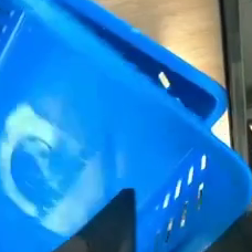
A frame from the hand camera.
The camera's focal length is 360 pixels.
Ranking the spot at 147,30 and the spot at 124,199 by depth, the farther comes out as the spot at 147,30.
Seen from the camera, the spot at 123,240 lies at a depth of 71 mm.
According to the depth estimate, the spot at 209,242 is 85 mm from the camera.
